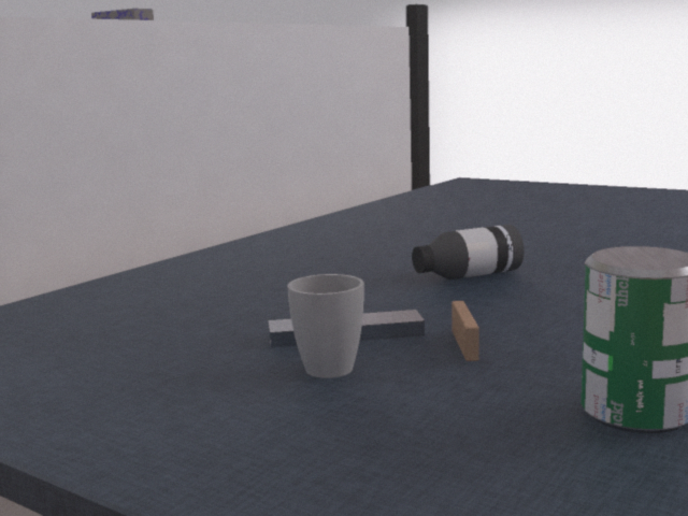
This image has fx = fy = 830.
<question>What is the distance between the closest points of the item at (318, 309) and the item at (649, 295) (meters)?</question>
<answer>Approx. 0.170 meters.</answer>
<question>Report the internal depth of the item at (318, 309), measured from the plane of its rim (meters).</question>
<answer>Approx. 0.070 meters.</answer>
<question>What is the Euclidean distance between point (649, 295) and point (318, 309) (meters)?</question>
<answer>Approx. 0.240 meters.</answer>
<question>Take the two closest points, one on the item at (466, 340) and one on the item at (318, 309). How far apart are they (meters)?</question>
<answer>Approx. 0.085 meters.</answer>
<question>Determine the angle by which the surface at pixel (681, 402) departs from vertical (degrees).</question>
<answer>Approx. 0 deg.</answer>
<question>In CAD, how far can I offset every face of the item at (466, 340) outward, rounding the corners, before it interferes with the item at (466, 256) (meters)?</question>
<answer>Approx. 0.158 meters.</answer>
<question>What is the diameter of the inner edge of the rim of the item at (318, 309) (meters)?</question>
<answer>Approx. 0.055 meters.</answer>
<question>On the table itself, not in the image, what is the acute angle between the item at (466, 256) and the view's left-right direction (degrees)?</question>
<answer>Approx. 23 deg.</answer>
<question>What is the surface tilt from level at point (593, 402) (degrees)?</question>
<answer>Approx. 90 deg.</answer>
